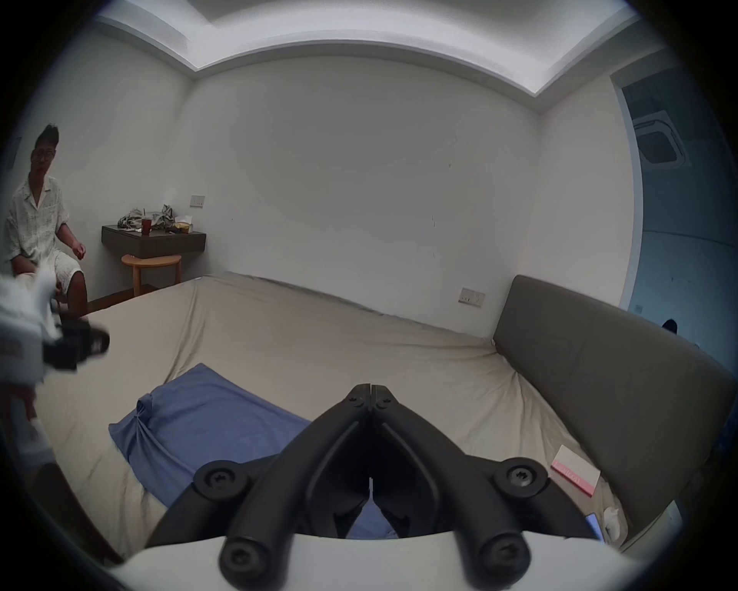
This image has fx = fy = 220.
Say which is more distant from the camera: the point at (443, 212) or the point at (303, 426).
the point at (443, 212)

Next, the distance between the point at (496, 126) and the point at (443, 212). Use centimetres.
around 83.0 centimetres

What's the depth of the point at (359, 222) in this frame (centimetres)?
around 130.1 centimetres

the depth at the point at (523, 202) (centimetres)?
around 117.5 centimetres

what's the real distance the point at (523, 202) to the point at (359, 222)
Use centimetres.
around 114.4 centimetres

